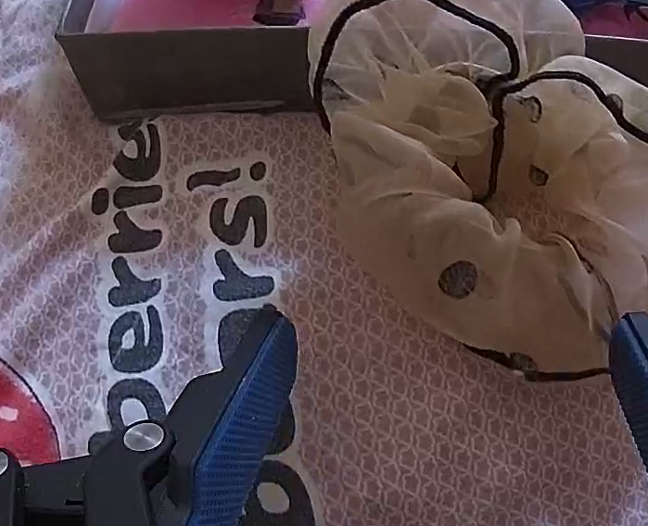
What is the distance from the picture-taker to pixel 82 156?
165 millimetres

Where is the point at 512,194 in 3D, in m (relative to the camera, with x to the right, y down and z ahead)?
(0.046, -0.016, 0.135)

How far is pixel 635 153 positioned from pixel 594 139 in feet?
0.04

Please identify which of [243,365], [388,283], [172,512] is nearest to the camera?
[172,512]

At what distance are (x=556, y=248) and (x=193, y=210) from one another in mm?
97

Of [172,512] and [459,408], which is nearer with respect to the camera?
[172,512]

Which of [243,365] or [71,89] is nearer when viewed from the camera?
[243,365]

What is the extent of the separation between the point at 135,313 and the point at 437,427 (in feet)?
0.27

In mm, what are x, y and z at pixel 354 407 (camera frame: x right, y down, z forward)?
(6, 35, 136)

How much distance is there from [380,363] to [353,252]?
3.0cm

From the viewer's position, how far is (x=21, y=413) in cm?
13.3

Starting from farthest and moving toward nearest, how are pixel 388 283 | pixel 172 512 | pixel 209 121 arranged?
pixel 209 121, pixel 388 283, pixel 172 512

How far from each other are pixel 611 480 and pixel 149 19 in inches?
8.03

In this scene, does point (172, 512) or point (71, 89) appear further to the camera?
point (71, 89)

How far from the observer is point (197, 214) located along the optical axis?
15.8 centimetres

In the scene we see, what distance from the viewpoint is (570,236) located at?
0.418ft

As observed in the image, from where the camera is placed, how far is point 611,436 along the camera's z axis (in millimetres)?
129

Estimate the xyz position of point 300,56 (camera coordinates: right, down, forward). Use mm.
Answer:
(-8, -57, 153)

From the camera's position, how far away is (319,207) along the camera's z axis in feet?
0.52

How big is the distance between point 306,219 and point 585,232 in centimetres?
7.4

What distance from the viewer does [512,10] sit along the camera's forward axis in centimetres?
11.9

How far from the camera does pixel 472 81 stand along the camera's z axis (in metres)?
0.12

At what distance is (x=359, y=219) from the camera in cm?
12.1
